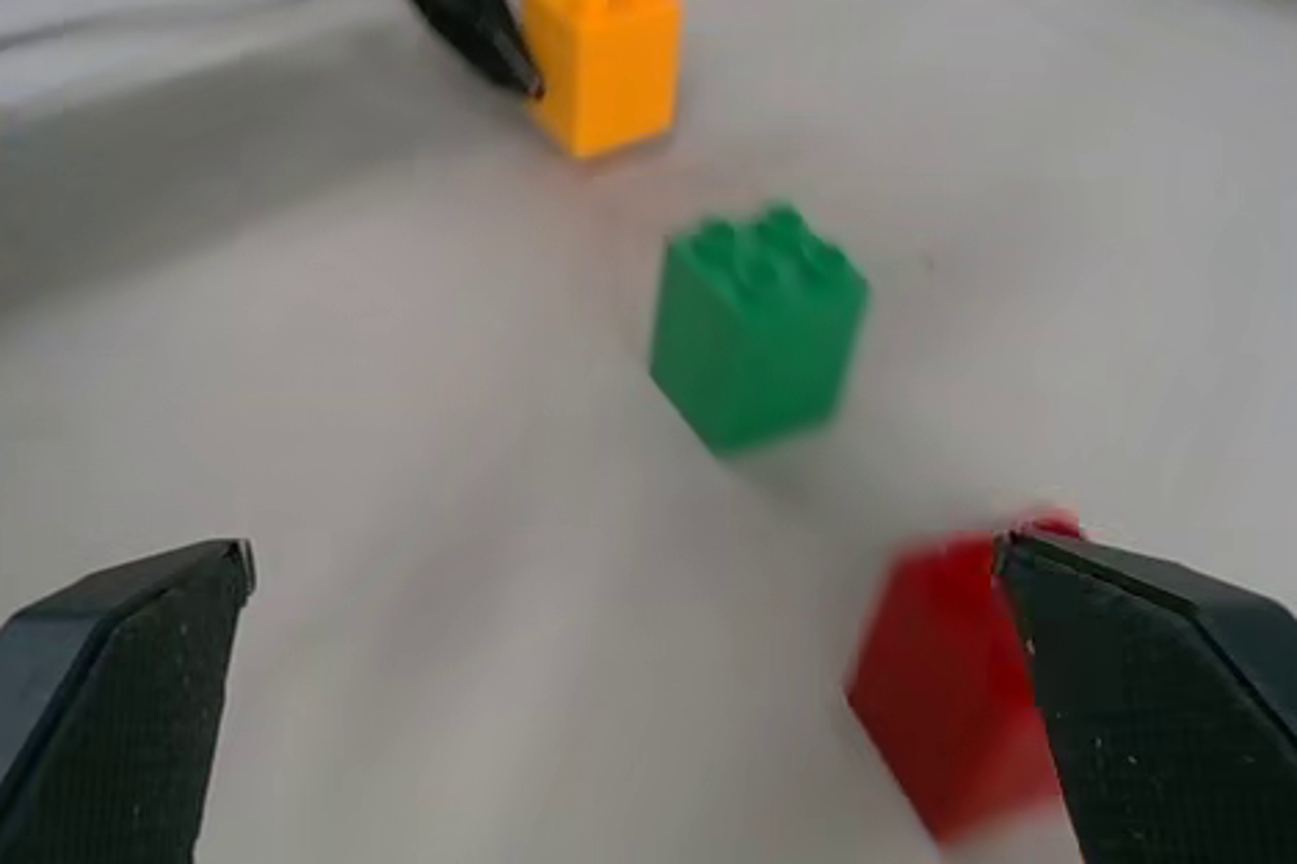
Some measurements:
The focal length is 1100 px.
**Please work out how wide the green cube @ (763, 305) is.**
5.1 centimeters, roughly.

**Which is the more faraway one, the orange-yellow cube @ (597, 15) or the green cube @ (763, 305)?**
The orange-yellow cube is the farther one.

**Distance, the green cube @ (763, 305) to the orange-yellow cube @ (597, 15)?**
12.6 centimeters or so.

